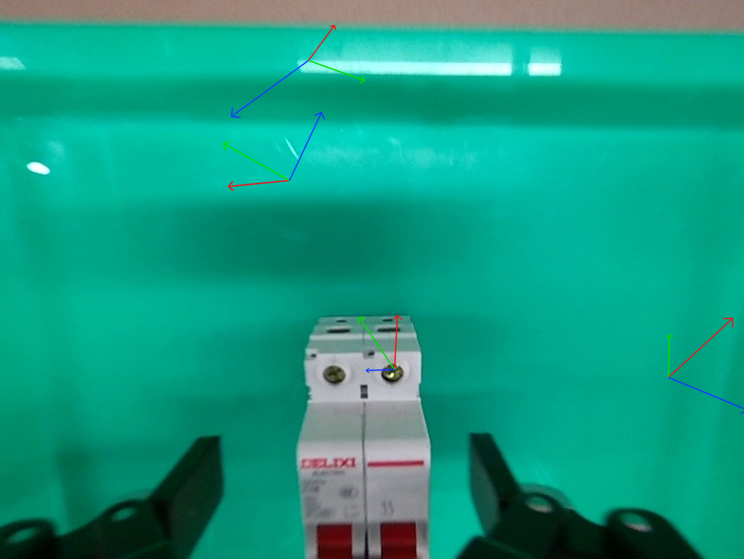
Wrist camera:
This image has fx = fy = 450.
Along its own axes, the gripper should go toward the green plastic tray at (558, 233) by 0.080 meters to the right and 0.077 meters up.
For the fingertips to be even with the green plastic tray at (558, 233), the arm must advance 0.013 meters.
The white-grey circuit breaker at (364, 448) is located 0.045 meters from the end effector's fingertips.
